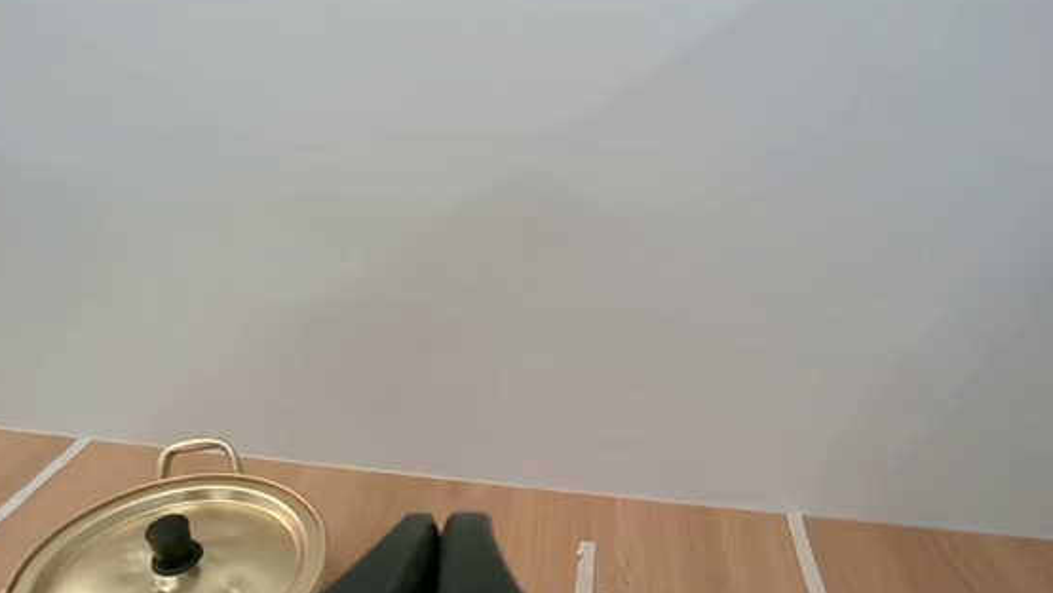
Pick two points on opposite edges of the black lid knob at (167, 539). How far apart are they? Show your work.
Real size ≈ 3.3 cm
Edges: (156, 519), (184, 571)
Size in the image = √((184 - 156)² + (571 - 519)²) = 59 px
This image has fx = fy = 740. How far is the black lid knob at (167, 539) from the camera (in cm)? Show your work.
Depth = focal length × real size / size in the image = 740 × 3.3 / 59 = 41.4 cm
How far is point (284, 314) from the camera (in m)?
0.57
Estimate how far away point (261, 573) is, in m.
0.42
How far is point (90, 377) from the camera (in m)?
0.62
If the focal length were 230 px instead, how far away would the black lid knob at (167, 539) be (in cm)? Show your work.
Depth = focal length × real size / size in the image = 230 × 3.3 / 59 = 12.9 cm
